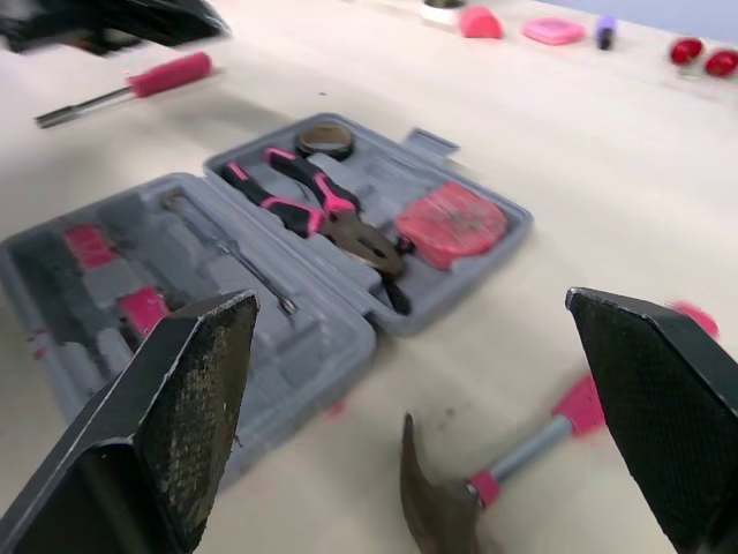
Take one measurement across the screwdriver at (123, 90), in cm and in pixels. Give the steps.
Actual size ≈ 17.0 cm
Edges: (36, 119), (210, 62)
Apparent size = sqrt((210 - 36)^2 + (119 - 62)^2) = 183 px
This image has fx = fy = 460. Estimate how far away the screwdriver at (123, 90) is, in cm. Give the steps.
Distance from the camera = focal length * actual size / apparent size = 460 * 17.0 / 183 = 42.7 cm
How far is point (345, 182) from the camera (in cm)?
29.6
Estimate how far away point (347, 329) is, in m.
0.21
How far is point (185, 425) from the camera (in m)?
0.07
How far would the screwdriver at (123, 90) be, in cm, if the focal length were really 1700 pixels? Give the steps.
Distance from the camera = focal length * actual size / apparent size = 1700 * 17.0 / 183 = 157.9 cm
